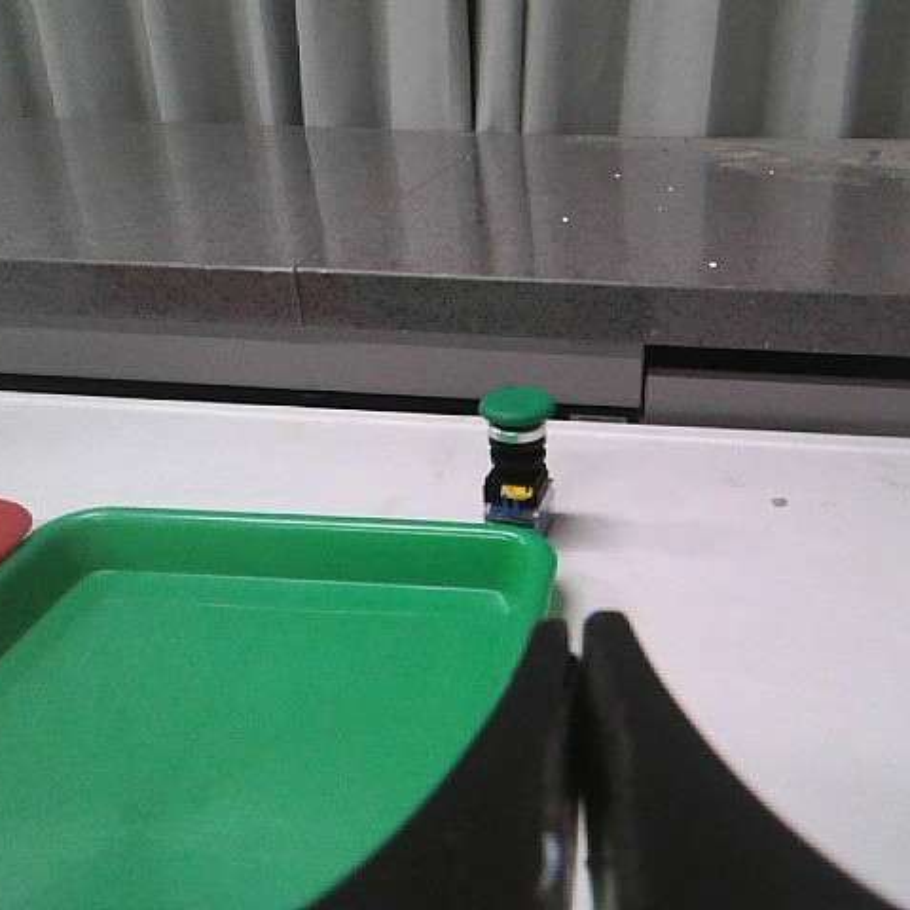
How should I move, left or right, to get my gripper in line with the green tray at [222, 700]?
left

Relative to the hand, does the green button fall on the left or right?
left

Looking down the gripper's axis, how far ahead of the tips is the green tray in inches?
8.6

How far is the green button in front of your fingers, counting only the gripper's forward direction in inches?
13.1

Along the hand's up/down axis, how far is the green tray from the gripper's pointing line in inches? Count up as positive.
-6.3

